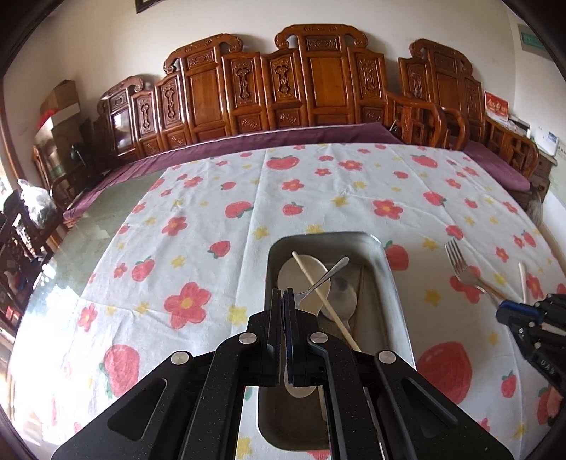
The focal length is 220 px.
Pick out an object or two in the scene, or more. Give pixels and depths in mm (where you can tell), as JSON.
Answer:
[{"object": "chopstick", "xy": [324, 301], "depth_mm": 205}, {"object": "carved wooden bench", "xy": [301, 92], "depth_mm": 984}, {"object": "grey metal utensil box", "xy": [387, 269], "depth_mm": 194}, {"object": "metal spoon", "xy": [324, 278]}]

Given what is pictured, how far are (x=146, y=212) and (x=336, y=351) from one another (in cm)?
50.7

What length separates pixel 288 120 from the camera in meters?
1.08

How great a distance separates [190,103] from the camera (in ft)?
3.40

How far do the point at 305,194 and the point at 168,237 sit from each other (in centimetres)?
26.3

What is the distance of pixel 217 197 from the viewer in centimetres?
42.8

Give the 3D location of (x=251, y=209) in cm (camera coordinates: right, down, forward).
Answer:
(-5.5, -5.5, 38.0)

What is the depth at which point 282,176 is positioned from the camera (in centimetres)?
45.6

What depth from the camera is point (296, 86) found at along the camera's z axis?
969 millimetres

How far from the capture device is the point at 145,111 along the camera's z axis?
1.05 meters

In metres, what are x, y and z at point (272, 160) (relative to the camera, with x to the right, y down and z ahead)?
(-0.026, -0.203, 0.522)

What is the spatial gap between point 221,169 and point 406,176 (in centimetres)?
44.9

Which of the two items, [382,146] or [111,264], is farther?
[382,146]

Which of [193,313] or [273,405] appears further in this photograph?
[193,313]

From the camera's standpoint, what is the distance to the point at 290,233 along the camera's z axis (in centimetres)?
32.3

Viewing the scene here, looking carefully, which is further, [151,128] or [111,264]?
[151,128]

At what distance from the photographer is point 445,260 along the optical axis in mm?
247

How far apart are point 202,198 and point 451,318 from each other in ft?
1.58
